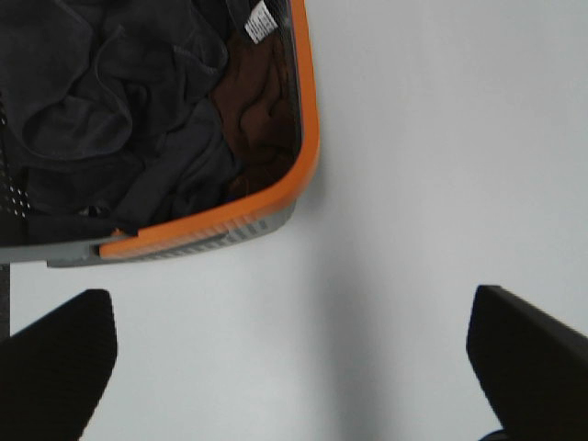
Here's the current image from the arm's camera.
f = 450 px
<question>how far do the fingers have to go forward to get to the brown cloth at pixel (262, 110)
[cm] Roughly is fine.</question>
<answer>27 cm.</answer>
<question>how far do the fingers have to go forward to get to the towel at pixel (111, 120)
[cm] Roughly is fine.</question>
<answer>31 cm.</answer>
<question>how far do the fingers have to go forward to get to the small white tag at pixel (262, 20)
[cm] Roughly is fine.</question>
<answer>33 cm.</answer>
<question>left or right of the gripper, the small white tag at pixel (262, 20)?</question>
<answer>Left.</answer>
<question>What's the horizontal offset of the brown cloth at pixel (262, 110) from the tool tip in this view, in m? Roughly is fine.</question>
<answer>Left 0.02 m.</answer>
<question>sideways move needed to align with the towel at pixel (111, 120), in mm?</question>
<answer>Left 158 mm.</answer>
